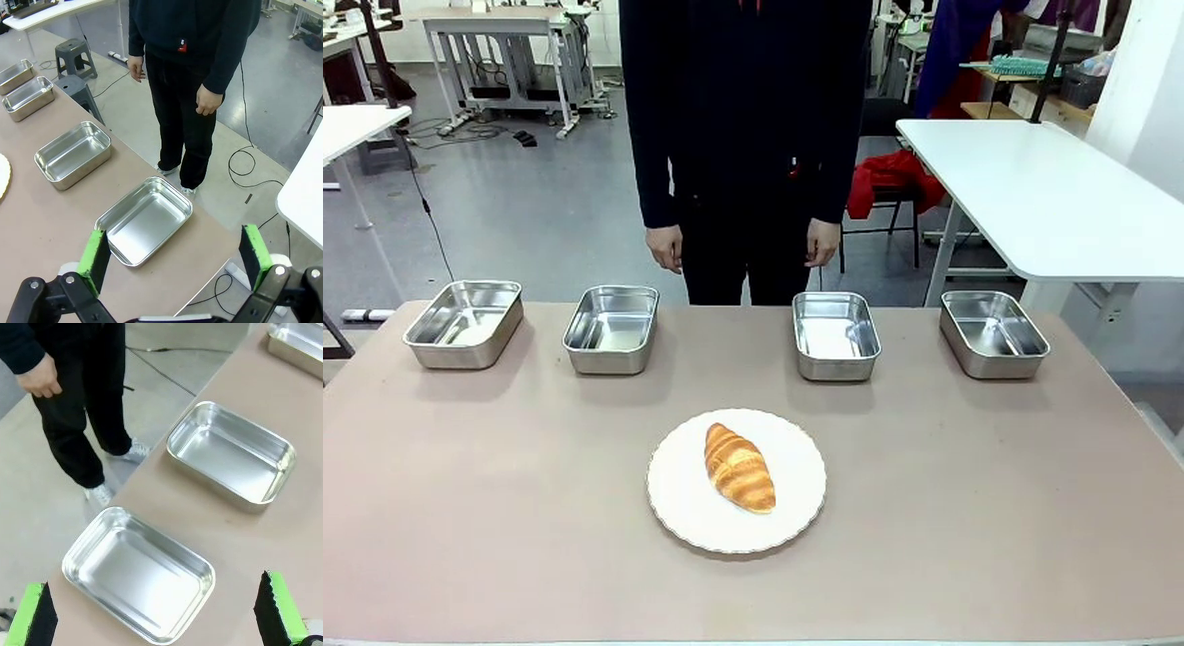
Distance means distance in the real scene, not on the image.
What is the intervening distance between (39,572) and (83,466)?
1.586 feet

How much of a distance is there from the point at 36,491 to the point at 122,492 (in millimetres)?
1135

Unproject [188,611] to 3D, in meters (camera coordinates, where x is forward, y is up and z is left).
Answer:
(0.471, -0.171, -0.038)

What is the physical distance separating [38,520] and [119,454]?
1.515 feet

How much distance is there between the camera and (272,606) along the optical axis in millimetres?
118

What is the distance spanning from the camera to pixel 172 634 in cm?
44.6

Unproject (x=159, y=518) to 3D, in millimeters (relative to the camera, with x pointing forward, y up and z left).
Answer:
(552, -52, 3)

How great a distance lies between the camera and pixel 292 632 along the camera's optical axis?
10.1 centimetres

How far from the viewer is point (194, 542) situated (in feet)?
1.752

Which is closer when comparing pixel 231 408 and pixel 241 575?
pixel 241 575

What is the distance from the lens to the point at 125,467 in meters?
1.616

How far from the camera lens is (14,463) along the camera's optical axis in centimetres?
166.1

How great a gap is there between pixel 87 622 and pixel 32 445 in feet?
4.581

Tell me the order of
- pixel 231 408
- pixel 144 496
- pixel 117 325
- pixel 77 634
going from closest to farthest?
pixel 77 634 → pixel 144 496 → pixel 231 408 → pixel 117 325

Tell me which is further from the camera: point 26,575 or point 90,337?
point 26,575

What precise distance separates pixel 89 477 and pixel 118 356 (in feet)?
1.775

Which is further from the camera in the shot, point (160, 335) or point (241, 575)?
point (160, 335)

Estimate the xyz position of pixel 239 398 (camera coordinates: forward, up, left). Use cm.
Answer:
(66.4, 16.2, -14.9)

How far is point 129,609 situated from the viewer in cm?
48.3

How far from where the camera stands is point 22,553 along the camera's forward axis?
1454 millimetres

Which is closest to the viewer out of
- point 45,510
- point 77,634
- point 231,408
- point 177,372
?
point 77,634

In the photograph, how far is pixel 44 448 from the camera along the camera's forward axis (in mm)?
1697

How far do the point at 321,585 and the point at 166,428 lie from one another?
51.77 inches
